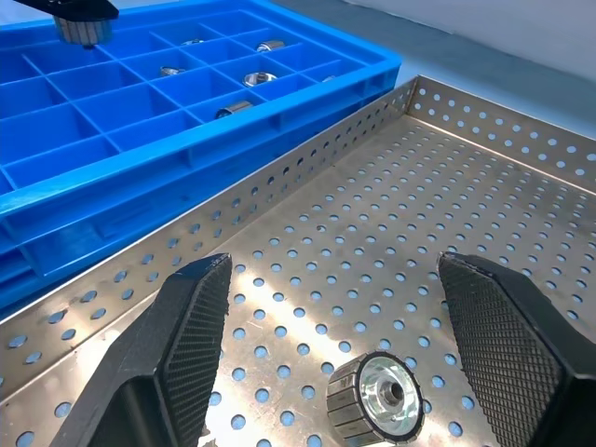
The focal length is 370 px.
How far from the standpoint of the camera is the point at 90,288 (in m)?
0.170

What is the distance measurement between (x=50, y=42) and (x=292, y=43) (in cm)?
22.7

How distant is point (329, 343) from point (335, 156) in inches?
6.46

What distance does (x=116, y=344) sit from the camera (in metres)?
0.064

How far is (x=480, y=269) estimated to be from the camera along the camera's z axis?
0.277 feet

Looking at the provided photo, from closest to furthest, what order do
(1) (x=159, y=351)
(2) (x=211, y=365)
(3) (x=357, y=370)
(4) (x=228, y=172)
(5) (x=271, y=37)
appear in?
(1) (x=159, y=351)
(2) (x=211, y=365)
(3) (x=357, y=370)
(4) (x=228, y=172)
(5) (x=271, y=37)

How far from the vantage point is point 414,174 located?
1.039ft

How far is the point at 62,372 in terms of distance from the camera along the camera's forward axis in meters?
0.175

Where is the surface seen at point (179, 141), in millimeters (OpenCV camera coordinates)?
(-67, -47, 210)

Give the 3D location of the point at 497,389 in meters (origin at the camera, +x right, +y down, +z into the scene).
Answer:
(0.041, 0.034, 0.074)

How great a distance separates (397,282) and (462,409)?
7.8 centimetres

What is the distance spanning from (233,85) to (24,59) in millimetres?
169

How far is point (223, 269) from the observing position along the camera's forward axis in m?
0.097

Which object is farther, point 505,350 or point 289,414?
point 289,414

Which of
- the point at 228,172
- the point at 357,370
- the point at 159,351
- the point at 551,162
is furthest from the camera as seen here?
the point at 551,162

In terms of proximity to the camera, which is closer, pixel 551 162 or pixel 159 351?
pixel 159 351

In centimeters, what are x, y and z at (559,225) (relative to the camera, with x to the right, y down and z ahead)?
(21.0, 0.2, 29.0)

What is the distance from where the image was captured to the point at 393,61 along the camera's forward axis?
33.3 cm

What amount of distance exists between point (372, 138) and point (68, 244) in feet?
0.867

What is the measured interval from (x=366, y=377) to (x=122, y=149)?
0.711ft

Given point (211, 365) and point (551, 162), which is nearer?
point (211, 365)

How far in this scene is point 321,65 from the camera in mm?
355

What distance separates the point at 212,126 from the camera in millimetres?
226
